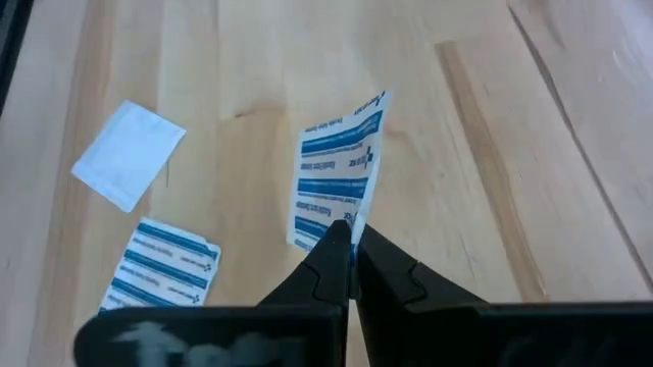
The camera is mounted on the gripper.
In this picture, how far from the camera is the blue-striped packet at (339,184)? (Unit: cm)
11.8
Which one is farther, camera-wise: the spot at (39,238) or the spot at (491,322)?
spot at (39,238)
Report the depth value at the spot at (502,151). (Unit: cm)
15.5
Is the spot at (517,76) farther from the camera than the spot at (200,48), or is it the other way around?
spot at (200,48)
